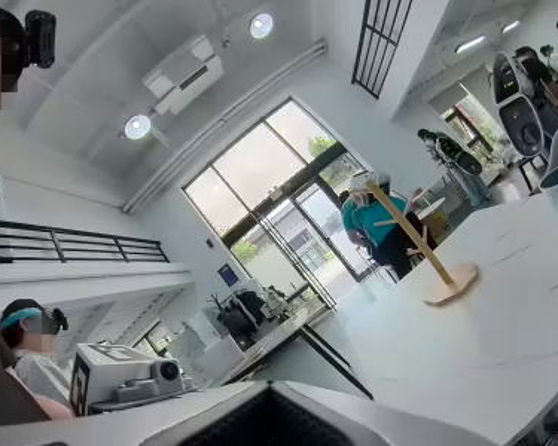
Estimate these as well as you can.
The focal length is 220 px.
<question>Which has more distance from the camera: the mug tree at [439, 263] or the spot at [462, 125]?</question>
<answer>The spot at [462, 125]</answer>
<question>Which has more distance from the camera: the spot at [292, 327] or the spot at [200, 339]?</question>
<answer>The spot at [200, 339]</answer>
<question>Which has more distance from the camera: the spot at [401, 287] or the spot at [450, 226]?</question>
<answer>The spot at [450, 226]</answer>
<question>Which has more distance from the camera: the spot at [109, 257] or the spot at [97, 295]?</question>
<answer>The spot at [109, 257]</answer>
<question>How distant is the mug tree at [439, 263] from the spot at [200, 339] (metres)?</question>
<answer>4.53 meters</answer>
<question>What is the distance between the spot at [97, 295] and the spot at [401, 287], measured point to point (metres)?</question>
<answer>3.29 meters</answer>
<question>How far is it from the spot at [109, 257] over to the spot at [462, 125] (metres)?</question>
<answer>7.74 meters</answer>
